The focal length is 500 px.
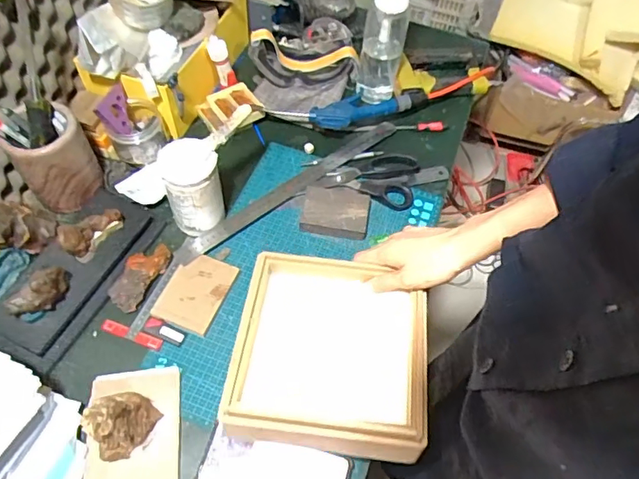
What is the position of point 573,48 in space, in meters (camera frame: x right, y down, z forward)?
(0.744, -0.560, 1.465)

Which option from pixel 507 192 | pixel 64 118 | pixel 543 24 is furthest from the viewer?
pixel 507 192

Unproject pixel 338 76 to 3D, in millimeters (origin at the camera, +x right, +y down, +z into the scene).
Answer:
(35, -299, 920)

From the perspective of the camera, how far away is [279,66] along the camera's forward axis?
0.925 m

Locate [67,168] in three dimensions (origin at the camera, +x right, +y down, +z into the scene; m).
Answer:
(-0.347, -0.097, 0.693)

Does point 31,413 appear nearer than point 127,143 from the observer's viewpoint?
Yes

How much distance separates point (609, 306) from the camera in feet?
0.750

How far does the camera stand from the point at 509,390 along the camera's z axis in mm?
297

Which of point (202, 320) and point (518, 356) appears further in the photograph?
point (202, 320)

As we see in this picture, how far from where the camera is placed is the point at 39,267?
673 mm

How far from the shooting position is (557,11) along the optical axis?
1463 millimetres

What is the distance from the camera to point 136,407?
0.541 metres

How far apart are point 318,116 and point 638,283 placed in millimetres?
661

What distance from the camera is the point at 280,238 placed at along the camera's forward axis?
0.751 m

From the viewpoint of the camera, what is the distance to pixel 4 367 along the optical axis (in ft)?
1.790

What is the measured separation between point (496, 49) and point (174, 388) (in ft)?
4.450

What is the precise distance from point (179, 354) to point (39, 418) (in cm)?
16.6

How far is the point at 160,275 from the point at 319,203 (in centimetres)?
25.2

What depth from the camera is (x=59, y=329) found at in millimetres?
648

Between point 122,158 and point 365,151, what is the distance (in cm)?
39.3

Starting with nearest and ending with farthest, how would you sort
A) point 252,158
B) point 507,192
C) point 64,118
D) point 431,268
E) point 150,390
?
point 431,268 < point 150,390 < point 64,118 < point 252,158 < point 507,192

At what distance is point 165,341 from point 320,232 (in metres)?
0.263

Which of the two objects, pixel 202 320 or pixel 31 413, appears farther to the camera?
pixel 202 320
